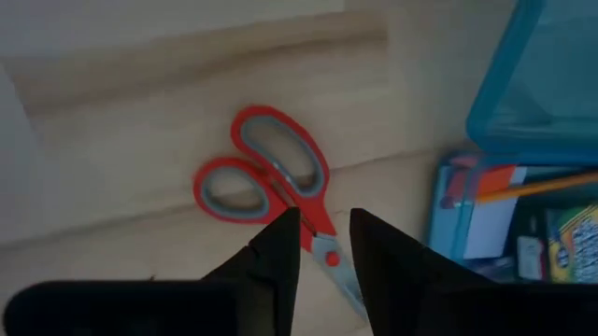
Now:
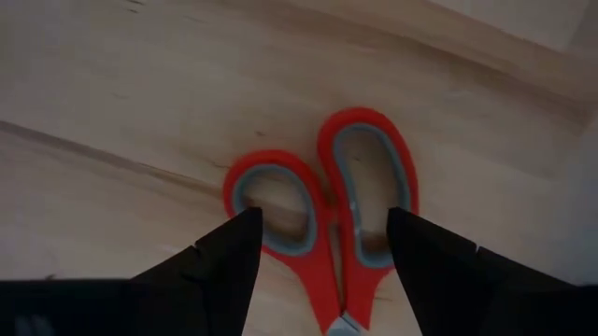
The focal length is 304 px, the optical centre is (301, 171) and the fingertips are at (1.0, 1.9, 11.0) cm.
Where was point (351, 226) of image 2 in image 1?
[283, 178]
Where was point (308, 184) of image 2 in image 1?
[244, 169]
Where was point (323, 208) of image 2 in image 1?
[261, 177]
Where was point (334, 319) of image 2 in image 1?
[311, 240]
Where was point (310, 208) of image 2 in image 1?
[254, 183]
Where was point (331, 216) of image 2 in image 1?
[269, 179]
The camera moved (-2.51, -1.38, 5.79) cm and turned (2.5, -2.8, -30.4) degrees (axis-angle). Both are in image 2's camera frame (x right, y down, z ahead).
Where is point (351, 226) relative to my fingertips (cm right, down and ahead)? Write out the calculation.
Same point in image 1: (283, 178)
Lens distortion: small
With the camera's turn undone = (283, 178) rotated by (-2.5, 2.8, 30.4) degrees = (293, 184)
Disparity in x = 293 - 351 = -58 px
Pixels from centre = 293 - 301 = -8 px
Depth = (focal length · move right - pixels from centre · move ahead) / disparity = (304 · (-2.51) - (-8) · 5.79) / (-58) = (-763.04 - (-46.32)) / (-58) = -716.72 / (-58) = 12.4 cm
Right of the camera = (x - centre x) · depth / focal length = (351 - 301) · 12.4 / 304 = 2.0 cm
Down from the camera = (y - centre y) · depth / focal length = (226 - 171) · 12.4 / 304 = 2.2 cm
From the fingertips = (right, down, depth) - fingertips = (2.0, 2.2, 12.4) - (1.0, 1.9, 11.0) = (1.0, 0.3, 1.4) cm
Between the fingers? maybe
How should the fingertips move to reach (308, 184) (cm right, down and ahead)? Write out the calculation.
Same point in image 1: (244, 169)
Lens distortion: small
With the camera's turn undone = (244, 169) rotated by (-2.5, 2.8, 30.4) degrees = (264, 157)
Disparity in x = 264 - 308 = -44 px
Pixels from centre = 264 - 301 = -37 px
Depth = (focal length · move right - pixels from centre · move ahead) / disparity = (304 · (-2.51) - (-37) · 5.79) / (-44) = (-763.04 - (-214.23)) / (-44) = -548.81 / (-44) = 12.5 cm
Right of the camera = (x - centre x) · depth / focal length = (308 - 301) · 12.5 / 304 = 0.3 cm
Down from the camera = (y - centre y) · depth / focal length = (184 - 171) · 12.5 / 304 = 0.5 cm
From the fingertips = (right, down, depth) - fingertips = (0.3, 0.5, 12.5) - (1.0, 1.9, 11.0) = (-0.7, -1.4, 1.5) cm
Between the fingers? no
